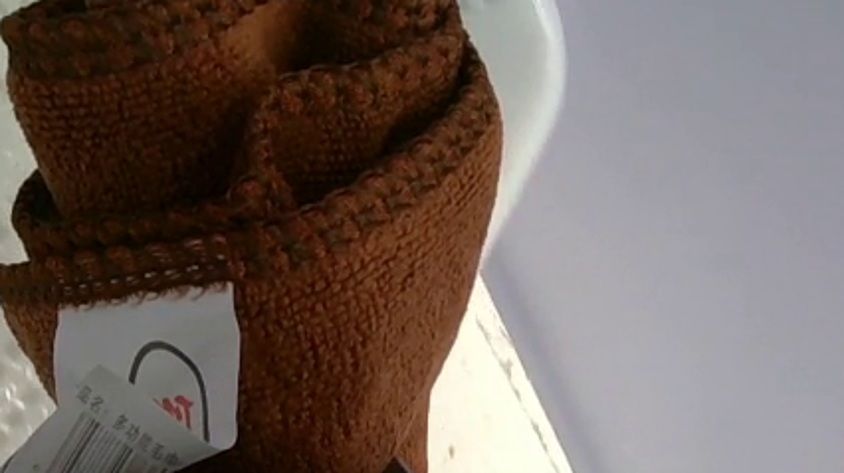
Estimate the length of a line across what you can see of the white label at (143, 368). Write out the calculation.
Real span ≈ 2.2 cm
Opposite edges: (54, 368), (238, 368)
Span in the image = 238 - 54 = 184 px
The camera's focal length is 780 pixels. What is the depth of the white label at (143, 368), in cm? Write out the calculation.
Depth = focal length * real span / span in the image = 780 * 2.2 / 184 = 9.3 cm
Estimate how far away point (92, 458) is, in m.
0.095
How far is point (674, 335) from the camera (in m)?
0.426
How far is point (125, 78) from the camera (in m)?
0.085
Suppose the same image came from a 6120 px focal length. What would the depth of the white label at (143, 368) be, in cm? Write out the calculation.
Depth = focal length * real span / span in the image = 6120 * 2.2 / 184 = 73.2 cm
